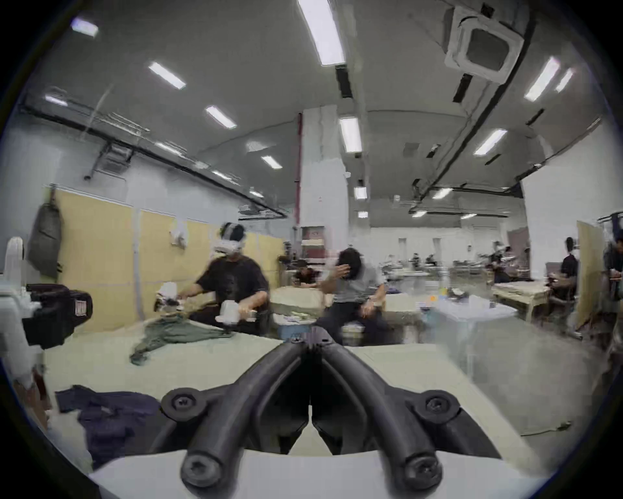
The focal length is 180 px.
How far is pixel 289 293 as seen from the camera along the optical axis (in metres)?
2.559

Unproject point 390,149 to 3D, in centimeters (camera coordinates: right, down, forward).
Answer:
(320.4, -405.4, 631.3)

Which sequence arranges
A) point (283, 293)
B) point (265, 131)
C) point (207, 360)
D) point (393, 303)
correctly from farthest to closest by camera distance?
point (265, 131), point (283, 293), point (393, 303), point (207, 360)

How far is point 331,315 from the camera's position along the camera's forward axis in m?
1.363

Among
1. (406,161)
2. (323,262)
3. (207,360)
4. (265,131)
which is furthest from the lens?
(406,161)

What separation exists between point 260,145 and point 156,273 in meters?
5.821

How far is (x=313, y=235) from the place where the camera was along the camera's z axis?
402.5 centimetres

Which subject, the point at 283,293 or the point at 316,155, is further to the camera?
the point at 316,155

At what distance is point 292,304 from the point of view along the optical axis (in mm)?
1951

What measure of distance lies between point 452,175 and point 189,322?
430.55 inches

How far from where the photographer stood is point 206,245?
199.3 centimetres

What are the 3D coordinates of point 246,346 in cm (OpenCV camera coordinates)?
(-35.9, 53.0, 88.5)

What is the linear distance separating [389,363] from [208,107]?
21.825ft

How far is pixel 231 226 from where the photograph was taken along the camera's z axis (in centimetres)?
136.8

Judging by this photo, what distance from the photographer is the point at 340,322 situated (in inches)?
53.18

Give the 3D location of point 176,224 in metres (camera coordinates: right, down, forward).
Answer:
(-1.391, -0.263, 1.568)

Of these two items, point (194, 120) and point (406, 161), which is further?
point (406, 161)

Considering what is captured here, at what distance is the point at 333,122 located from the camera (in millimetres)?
4253

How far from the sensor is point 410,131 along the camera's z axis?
4.849m

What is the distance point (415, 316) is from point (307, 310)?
109.9 centimetres

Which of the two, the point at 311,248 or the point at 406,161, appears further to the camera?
the point at 406,161

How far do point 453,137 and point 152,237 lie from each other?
837.5cm

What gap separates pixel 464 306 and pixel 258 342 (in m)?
1.203
